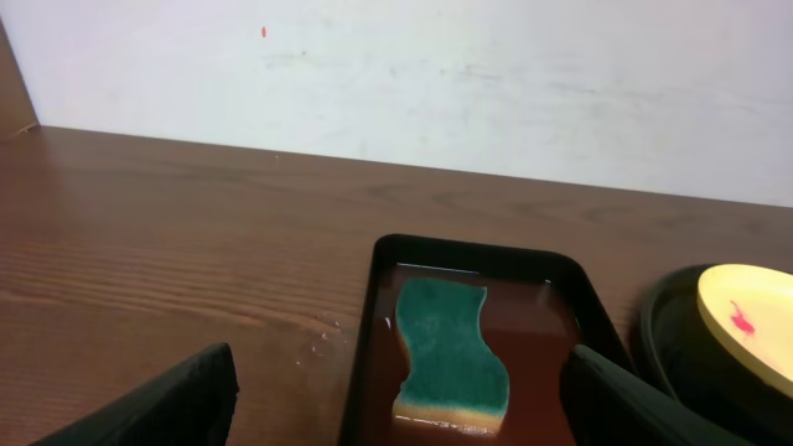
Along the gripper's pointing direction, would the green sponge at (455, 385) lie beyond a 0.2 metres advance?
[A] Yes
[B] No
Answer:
B
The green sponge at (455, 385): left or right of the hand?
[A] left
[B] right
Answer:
B
